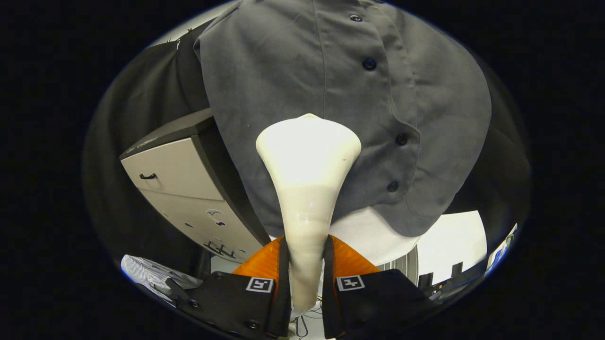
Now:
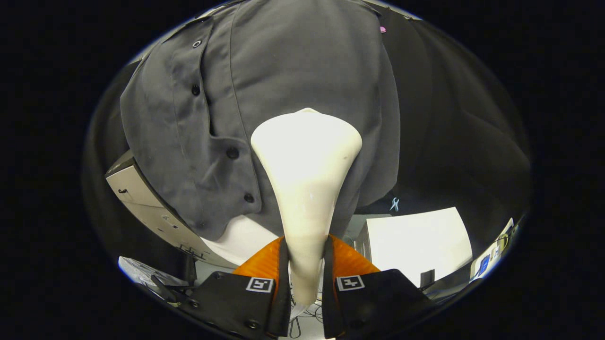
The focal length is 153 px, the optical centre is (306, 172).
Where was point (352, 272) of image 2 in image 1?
on the gripper
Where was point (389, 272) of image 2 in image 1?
on the gripper
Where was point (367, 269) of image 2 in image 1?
on the gripper
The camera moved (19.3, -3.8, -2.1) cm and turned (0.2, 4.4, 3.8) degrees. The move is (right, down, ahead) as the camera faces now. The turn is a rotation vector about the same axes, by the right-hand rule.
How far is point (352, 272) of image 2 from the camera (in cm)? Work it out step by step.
In image 1: it moves with the camera, so can't triangulate
Estimated depth ≈ 7.0 cm
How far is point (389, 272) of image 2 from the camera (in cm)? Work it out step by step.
In image 1: it moves with the camera, so can't triangulate
Estimated depth ≈ 5.8 cm
